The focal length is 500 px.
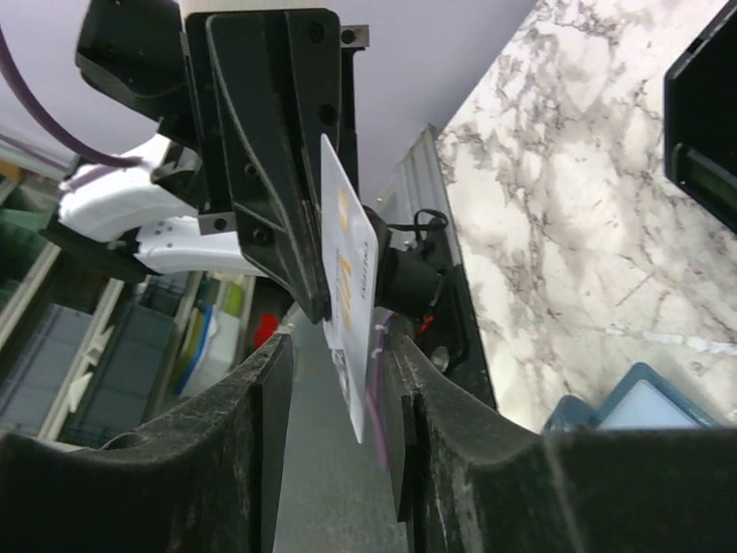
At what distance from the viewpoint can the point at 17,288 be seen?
2.162 meters

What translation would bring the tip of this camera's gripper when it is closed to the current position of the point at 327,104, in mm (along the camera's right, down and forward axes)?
(-7, -88, 49)

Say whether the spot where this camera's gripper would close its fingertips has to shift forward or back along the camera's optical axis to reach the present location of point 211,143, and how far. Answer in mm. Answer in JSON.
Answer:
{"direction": "forward", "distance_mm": 72}

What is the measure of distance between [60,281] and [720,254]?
2553mm

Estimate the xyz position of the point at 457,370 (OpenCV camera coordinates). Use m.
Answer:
(0.082, 0.086, 0.459)

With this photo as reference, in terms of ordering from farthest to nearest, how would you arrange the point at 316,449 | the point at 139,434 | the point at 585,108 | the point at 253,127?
the point at 316,449, the point at 585,108, the point at 253,127, the point at 139,434

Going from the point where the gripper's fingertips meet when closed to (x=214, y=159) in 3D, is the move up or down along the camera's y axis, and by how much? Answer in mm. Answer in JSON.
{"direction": "up", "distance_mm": 73}

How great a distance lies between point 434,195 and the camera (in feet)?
2.045

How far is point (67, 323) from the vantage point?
6.828 feet

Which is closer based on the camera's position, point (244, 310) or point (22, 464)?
point (22, 464)

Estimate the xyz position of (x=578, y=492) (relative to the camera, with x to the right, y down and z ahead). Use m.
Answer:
(0.014, 0.015, 0.034)

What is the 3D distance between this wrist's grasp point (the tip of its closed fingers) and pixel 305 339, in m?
0.744

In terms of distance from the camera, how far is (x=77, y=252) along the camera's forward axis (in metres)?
0.498

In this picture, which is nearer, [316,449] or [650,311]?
[650,311]

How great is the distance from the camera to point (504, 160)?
50.8 cm

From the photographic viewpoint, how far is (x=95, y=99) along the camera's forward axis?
0.651 meters

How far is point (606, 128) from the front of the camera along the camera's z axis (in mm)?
392

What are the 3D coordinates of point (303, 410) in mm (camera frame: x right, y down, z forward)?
(-101, 208, 772)

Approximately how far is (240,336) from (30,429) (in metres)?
0.900

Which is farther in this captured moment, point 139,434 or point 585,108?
point 585,108

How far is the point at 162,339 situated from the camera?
6.946 ft

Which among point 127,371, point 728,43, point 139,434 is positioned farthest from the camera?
point 127,371

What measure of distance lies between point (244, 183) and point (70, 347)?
7.084 feet

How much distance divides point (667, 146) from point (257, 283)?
7.979 ft

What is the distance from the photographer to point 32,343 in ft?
6.414

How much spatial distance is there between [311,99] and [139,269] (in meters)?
0.411

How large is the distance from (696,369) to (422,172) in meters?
0.469
